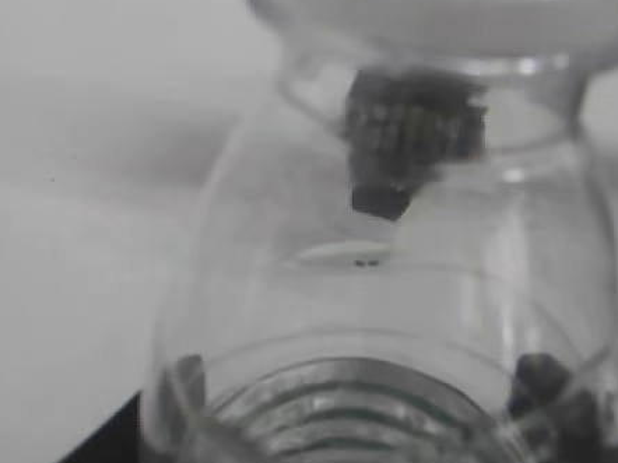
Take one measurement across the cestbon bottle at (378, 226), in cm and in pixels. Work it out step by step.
True span ≈ 19.3 cm
Edges: (199, 220), (614, 234)
Apparent span = sqrt((614 - 199)^2 + (234 - 220)^2) = 415 px
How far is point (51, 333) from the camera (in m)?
0.232
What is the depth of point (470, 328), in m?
0.257
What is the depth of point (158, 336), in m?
0.237
